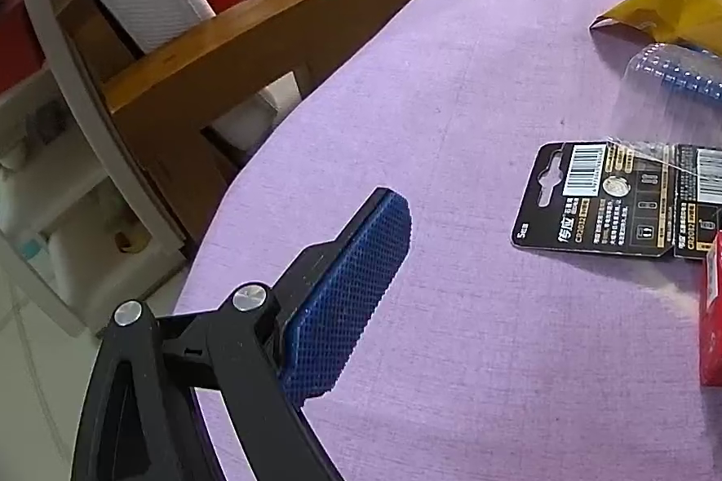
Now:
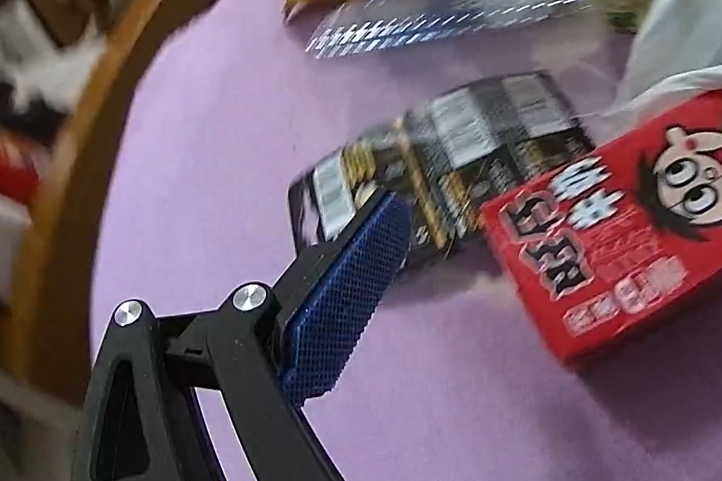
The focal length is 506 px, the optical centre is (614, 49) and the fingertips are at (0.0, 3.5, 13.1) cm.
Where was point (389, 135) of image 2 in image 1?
[655, 154]
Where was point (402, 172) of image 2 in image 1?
[655, 184]
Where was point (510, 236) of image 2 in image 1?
out of view
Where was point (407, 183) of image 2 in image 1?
[654, 193]
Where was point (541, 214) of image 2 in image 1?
out of view
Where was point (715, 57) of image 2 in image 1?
out of view
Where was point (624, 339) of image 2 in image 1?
out of view
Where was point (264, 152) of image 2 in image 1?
[531, 108]
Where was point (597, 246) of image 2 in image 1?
out of view
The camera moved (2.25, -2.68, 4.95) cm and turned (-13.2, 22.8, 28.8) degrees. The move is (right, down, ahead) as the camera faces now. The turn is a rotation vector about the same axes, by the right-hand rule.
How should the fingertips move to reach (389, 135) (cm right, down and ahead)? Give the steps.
Match in image 1: (655, 154)
Lens distortion: too large to triangulate
Estimated depth ≈ 17.1 cm
Right of the camera ≈ -8.3 cm
Down from the camera ≈ 3.2 cm
From the fingertips = (right, down, depth) − fingertips = (-8.3, 3.2, 17.1) − (0.0, 3.5, 13.1) = (-8.3, -0.3, 4.0) cm
Would the fingertips close on that exact spot? no
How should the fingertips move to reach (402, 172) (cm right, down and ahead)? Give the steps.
Match in image 1: (655, 184)
Lens distortion: too large to triangulate
Estimated depth ≈ 15.9 cm
Right of the camera ≈ -7.3 cm
Down from the camera ≈ 4.2 cm
From the fingertips = (right, down, depth) − fingertips = (-7.3, 4.2, 15.9) − (0.0, 3.5, 13.1) = (-7.3, 0.7, 2.8) cm
Would the fingertips close on that exact spot? no
